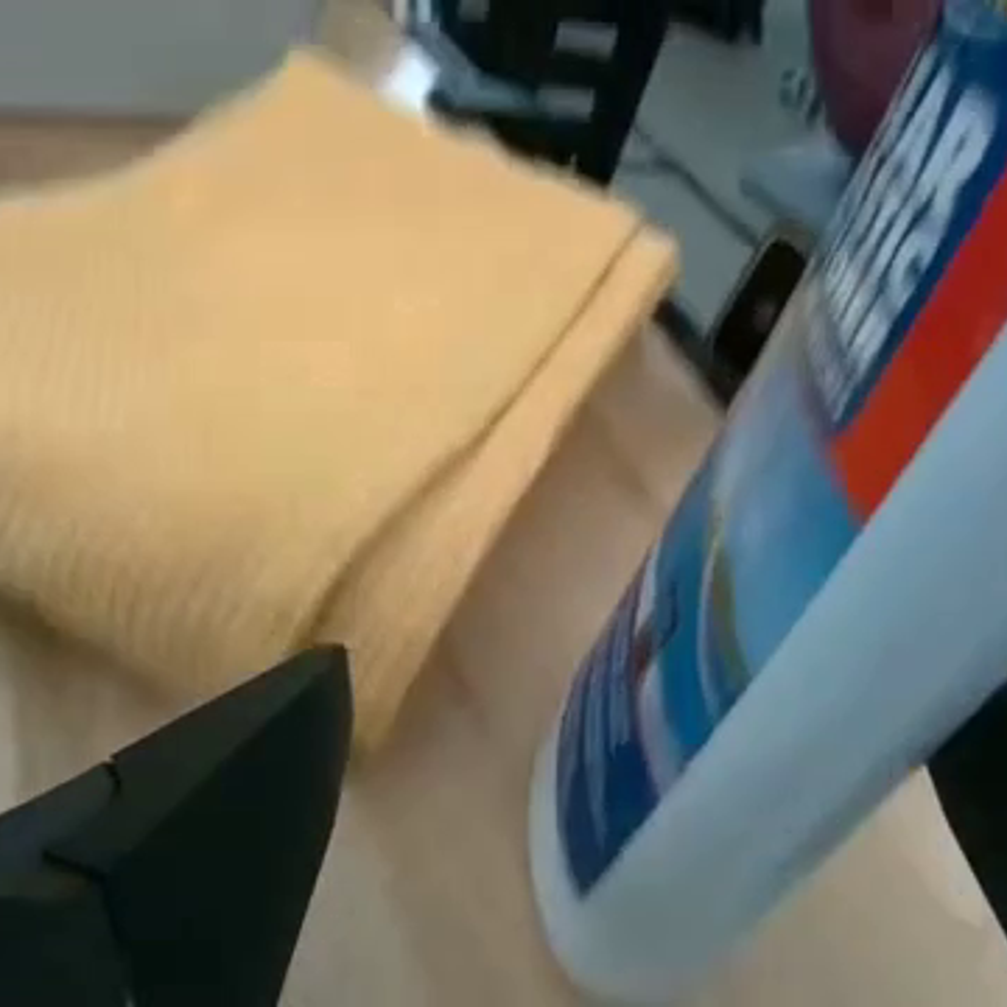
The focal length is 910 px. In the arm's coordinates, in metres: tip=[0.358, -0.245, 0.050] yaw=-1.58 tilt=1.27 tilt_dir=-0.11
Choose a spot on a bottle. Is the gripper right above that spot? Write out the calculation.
Bottle: pixel (955, 446)
Spot straight below the gripper: (625, 670)
Error right in the picture ≈ 0.007 m
Error up in the picture ≈ -0.018 m, after correcting for the viewing angle (in raw pixels, the point is above the landing spot)
Picture right, in the arm's axes = (cos(yaw), sin(yaw)) = (cos(-1.58), sin(-1.58)) = (-0.009, -1.000)
Picture up, in the arm's axes = (-sin(yaw), cos(yaw)) = (1.000, -0.009)
Move = error right × picture right + error up × picture up = 0.007 × (-0.009, -1.000) + (-0.018) × (1.000, -0.009) = (-0.018, -0.007) m
Target = tip + move = (0.358, -0.245) + (-0.018, -0.007) = (0.340, -0.252) m
Distance to move = √((-0.018)² + (-0.007)²) = 0.019 m
Lined up (within 0.02 m)? 0.019 < 0.02, so yes
